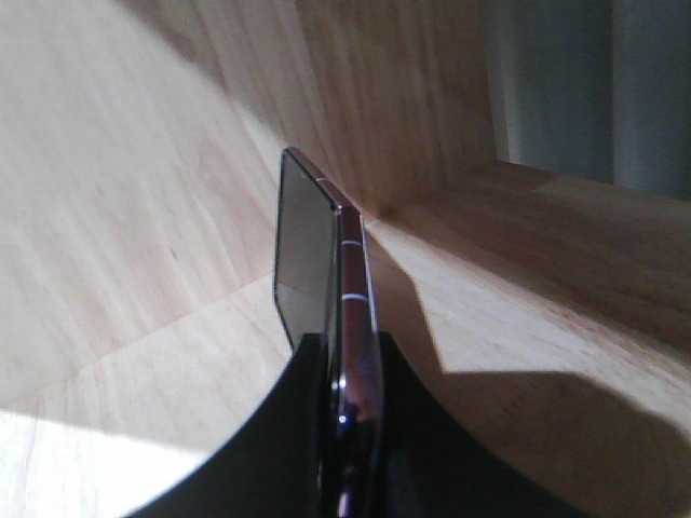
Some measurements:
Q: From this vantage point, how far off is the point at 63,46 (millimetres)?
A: 199 mm or so.
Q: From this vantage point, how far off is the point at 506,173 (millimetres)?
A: 321 mm or so.
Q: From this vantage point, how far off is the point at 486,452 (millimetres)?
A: 75 mm or so.
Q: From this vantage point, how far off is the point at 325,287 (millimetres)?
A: 157 mm or so.
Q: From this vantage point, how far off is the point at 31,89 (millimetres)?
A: 198 mm or so.
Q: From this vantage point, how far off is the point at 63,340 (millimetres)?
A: 226 mm or so.
